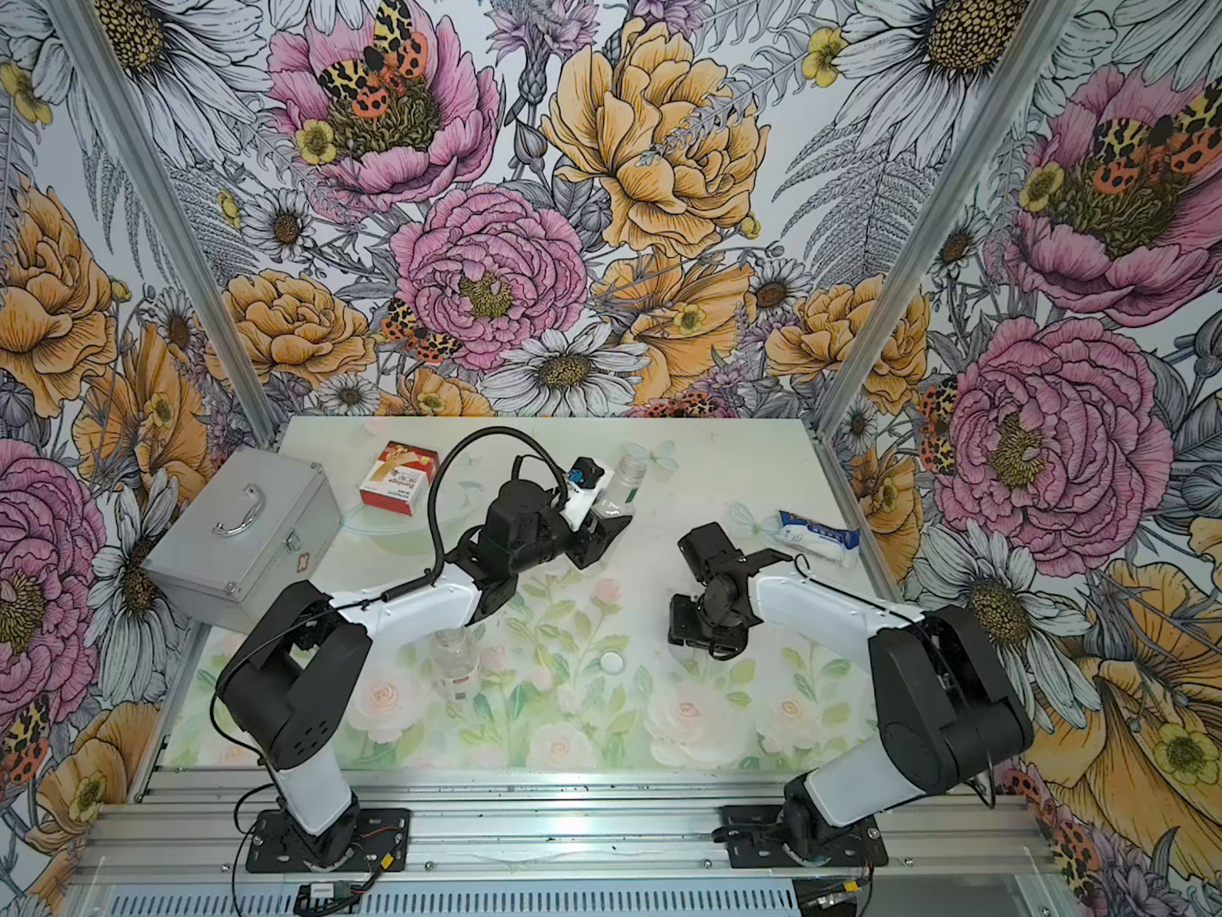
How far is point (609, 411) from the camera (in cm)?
126.6
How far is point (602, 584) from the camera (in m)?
1.002
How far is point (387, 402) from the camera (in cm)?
123.8
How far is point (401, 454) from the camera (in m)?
1.132
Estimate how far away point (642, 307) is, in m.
1.062
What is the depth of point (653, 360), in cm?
115.8
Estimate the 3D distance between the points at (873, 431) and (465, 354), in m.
0.797
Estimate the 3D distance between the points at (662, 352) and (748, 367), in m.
0.186
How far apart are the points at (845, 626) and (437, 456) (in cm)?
78.9
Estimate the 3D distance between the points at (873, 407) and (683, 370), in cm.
36.2
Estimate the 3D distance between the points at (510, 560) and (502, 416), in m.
0.628
